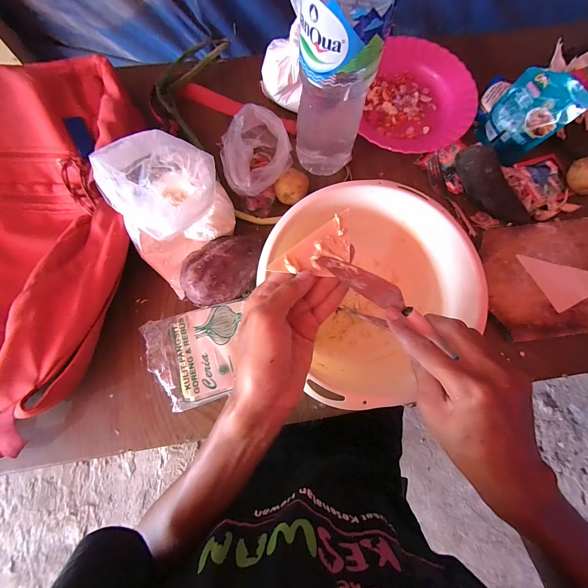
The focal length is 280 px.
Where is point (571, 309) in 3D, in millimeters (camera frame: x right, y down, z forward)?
(387, 21, 385)

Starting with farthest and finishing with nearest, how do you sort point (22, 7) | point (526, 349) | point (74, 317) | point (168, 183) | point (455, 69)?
1. point (22, 7)
2. point (455, 69)
3. point (526, 349)
4. point (168, 183)
5. point (74, 317)

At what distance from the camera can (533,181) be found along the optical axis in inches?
17.36

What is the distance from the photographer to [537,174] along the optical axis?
44.3 centimetres

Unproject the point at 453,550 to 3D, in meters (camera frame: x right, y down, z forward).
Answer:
(0.552, 0.890, 0.958)

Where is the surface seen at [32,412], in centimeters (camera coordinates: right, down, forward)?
(-27.4, 12.3, 28.8)

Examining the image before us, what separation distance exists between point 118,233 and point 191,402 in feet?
0.740

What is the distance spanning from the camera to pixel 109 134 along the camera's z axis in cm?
35.7

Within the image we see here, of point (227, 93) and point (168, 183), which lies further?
point (227, 93)

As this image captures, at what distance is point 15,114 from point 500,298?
2.344ft

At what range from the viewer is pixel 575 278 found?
0.394 metres

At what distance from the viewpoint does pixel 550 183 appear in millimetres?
439

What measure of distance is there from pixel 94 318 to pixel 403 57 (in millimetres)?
626

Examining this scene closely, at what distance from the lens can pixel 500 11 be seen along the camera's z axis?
652 millimetres

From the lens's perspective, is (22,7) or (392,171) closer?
(392,171)

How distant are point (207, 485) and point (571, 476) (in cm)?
154.1

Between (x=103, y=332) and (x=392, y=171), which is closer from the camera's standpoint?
(x=103, y=332)

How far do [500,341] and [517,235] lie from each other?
6.25 inches

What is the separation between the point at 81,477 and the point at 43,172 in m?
1.116

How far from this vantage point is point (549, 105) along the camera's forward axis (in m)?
0.370

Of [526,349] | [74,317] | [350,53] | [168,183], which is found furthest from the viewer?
[526,349]

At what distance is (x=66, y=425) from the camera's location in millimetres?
352

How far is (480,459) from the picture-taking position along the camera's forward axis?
0.198 m
